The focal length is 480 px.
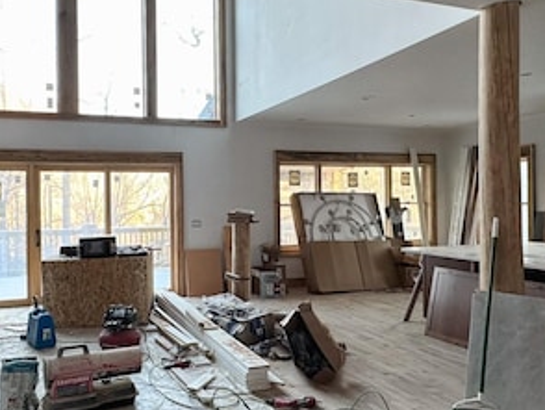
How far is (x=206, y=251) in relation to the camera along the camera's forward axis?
708 cm

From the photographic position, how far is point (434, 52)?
433 centimetres

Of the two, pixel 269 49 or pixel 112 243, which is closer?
pixel 112 243

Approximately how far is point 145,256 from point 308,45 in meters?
2.99

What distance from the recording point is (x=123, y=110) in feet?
22.0

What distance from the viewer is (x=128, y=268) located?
5.06m

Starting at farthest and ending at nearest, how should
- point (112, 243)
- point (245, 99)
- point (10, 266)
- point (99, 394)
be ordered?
point (245, 99)
point (10, 266)
point (112, 243)
point (99, 394)

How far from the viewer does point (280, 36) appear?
19.8 feet

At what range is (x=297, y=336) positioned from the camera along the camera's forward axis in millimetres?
3818

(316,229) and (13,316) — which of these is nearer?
(13,316)

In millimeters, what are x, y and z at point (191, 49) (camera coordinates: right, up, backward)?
(-1321, 2441, -7328)

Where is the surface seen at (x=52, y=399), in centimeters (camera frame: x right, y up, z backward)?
(-136, -119, -275)

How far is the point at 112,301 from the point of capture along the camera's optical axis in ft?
16.4

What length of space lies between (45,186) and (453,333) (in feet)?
17.1

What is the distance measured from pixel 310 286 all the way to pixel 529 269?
3.57 m

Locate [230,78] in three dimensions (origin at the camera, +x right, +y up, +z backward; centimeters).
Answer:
(-72, 197, -740)

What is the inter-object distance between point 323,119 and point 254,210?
1768mm

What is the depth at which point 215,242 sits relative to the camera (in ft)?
23.7

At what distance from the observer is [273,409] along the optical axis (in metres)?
3.11

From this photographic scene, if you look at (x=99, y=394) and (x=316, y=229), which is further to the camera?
(x=316, y=229)

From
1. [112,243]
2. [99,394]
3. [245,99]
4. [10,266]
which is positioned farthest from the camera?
[245,99]

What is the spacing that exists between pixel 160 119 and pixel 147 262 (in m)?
2.60

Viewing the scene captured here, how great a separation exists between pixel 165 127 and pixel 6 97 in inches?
87.3
